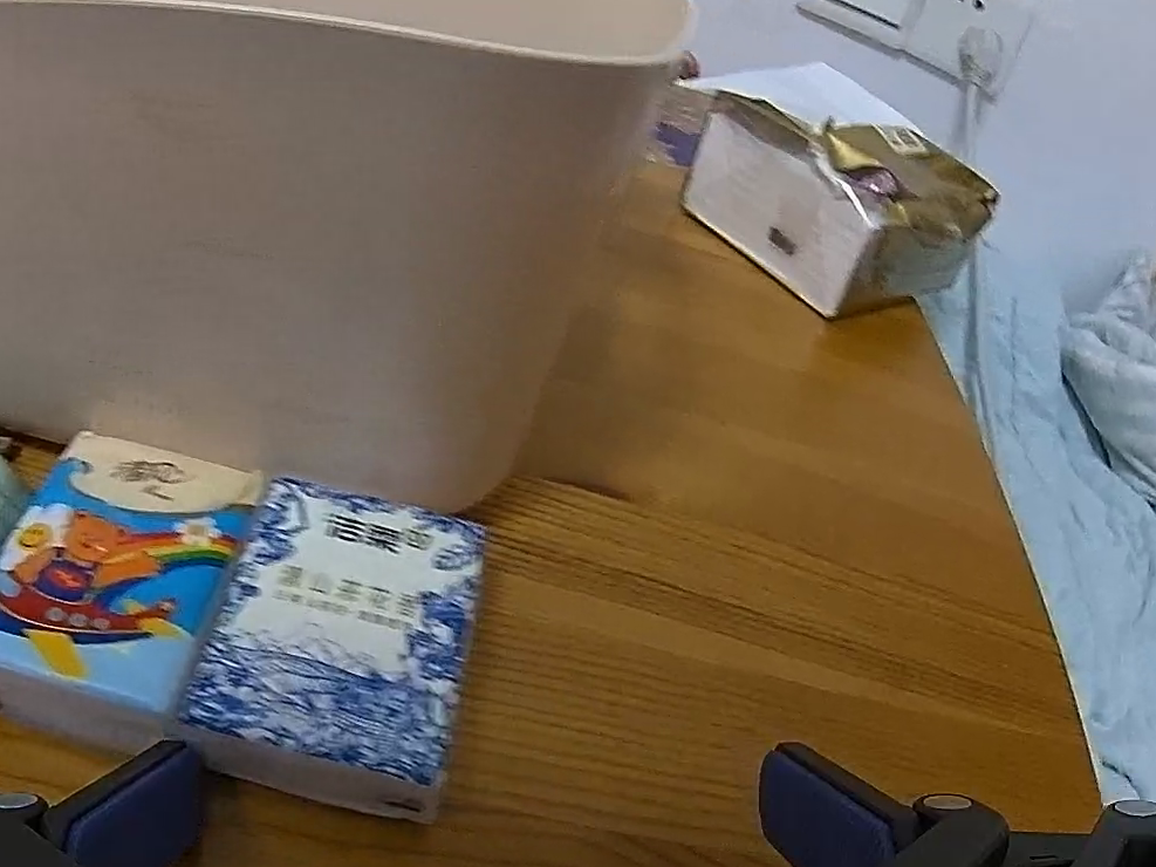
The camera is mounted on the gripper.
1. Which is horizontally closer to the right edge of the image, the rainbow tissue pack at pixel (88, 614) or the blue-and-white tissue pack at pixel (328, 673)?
the blue-and-white tissue pack
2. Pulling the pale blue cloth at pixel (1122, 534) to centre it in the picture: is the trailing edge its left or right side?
right
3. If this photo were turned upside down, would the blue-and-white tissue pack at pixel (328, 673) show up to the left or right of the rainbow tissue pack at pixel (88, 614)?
left
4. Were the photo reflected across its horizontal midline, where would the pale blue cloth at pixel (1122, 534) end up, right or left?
right
